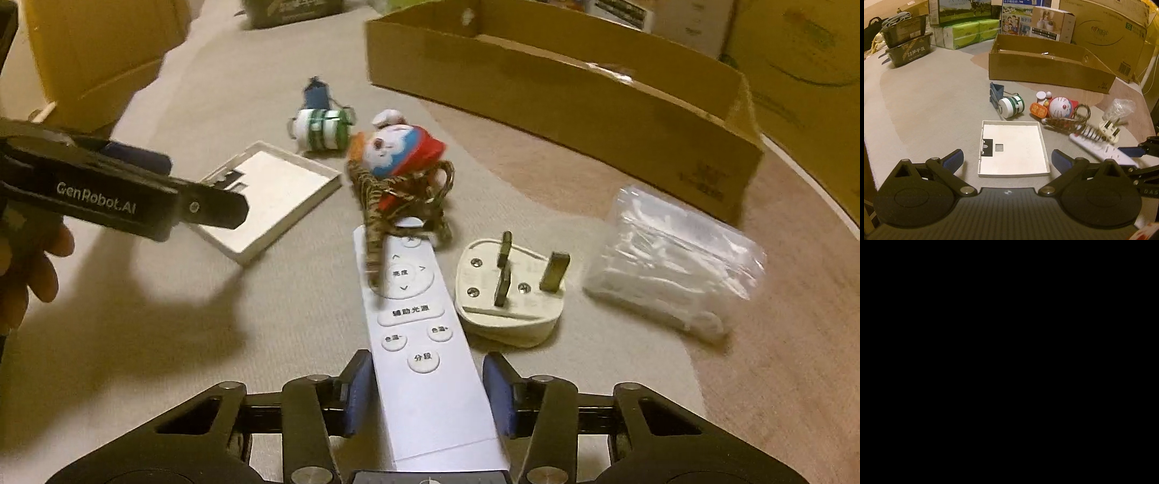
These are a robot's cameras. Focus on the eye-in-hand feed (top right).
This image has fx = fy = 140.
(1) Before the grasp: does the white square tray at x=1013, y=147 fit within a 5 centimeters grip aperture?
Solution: nope
